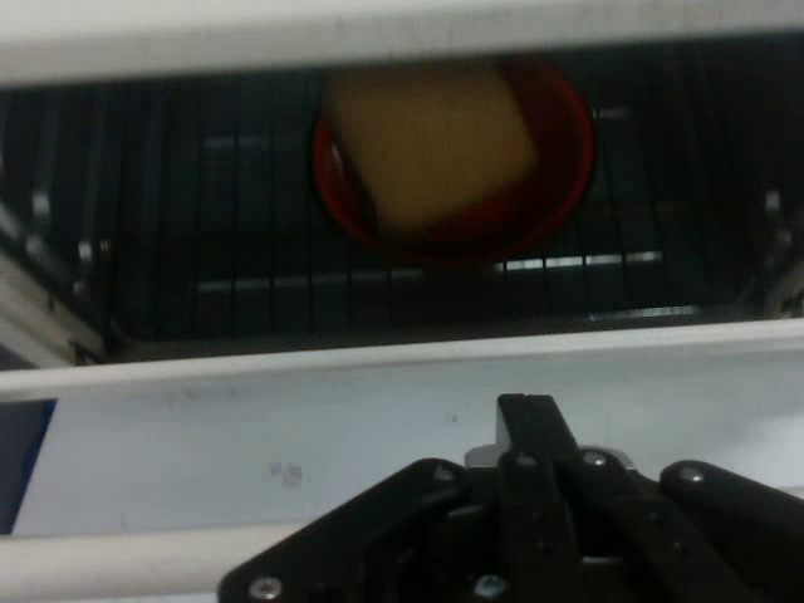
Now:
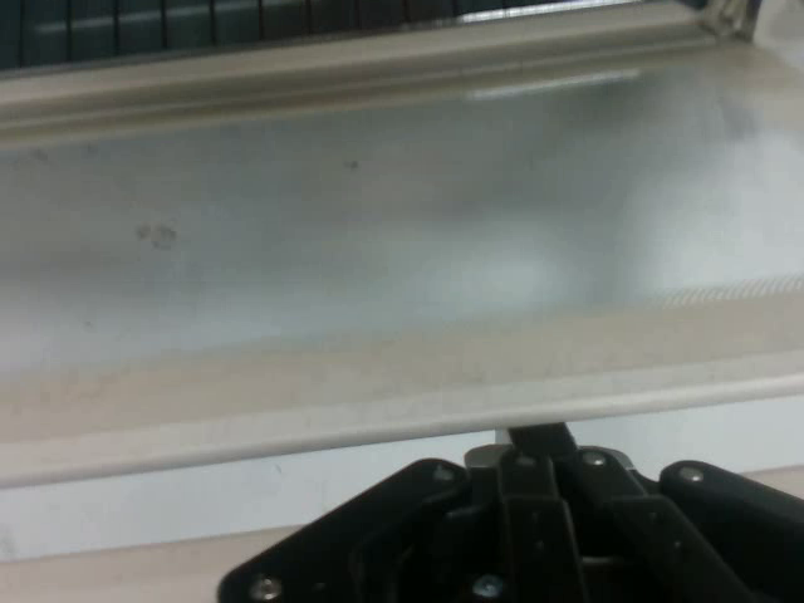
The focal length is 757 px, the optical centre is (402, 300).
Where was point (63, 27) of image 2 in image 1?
[229, 289]
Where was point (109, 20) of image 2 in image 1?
[267, 286]
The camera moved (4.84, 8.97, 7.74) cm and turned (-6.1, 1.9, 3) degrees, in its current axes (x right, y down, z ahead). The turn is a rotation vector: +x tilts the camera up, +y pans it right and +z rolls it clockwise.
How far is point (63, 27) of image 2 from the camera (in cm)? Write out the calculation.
Same point in image 1: (229, 289)
Lens distortion: small
With the camera's turn undone = (229, 289) rotated by (6.1, -1.9, -3) degrees = (199, 217)
Shift in y = 217 - 27 = 190 px
Pixels from centre = 217 - 300 = -83 px
Depth = (focal length * move down - pixels from centre * move ahead) / shift = (757 * 8.97 - (-83) * 7.74) / 190 = (6790.29 - (-642.42)) / 190 = 7432.71 / 190 = 39.1 cm
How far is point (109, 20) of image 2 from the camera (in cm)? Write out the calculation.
Same point in image 1: (267, 286)
Lens distortion: small
With the camera's turn undone = (267, 286) rotated by (6.1, -1.9, -3) degrees = (237, 212)
Shift in y = 212 - 20 = 192 px
Pixels from centre = 212 - 300 = -88 px
Depth = (focal length * move down - pixels from centre * move ahead) / shift = (757 * 8.97 - (-88) * 7.74) / 192 = (6790.29 - (-681.12)) / 192 = 7471.41 / 192 = 38.9 cm
